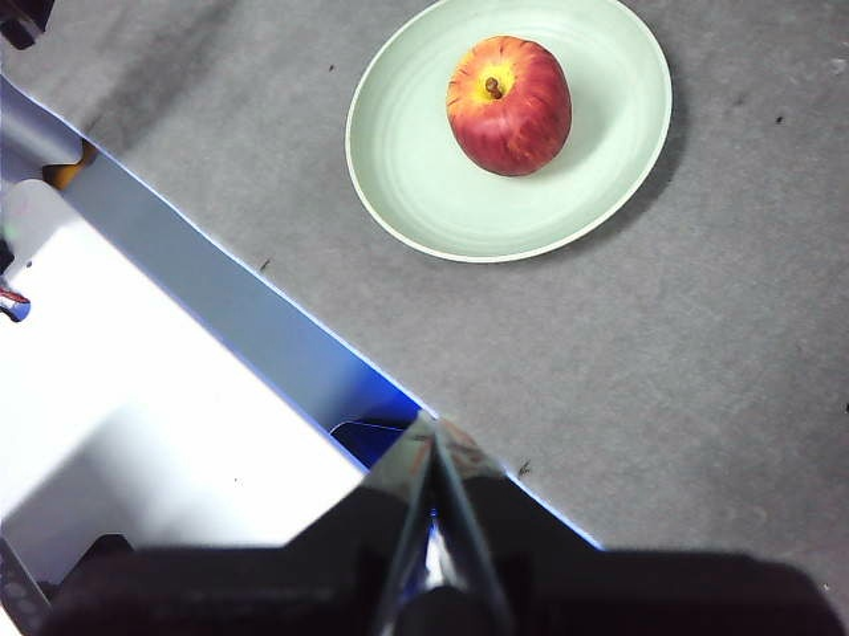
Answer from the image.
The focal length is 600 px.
Is the apple more than 4 cm wide, edge to edge? Return a boolean. -> true
Now find how far the apple @ (510,105) is from the green plate @ (425,172). Answer in cm. -> approx 9.0 cm
What is the distance between the camera and the apple, in cm? -> 32.3 cm from the camera.
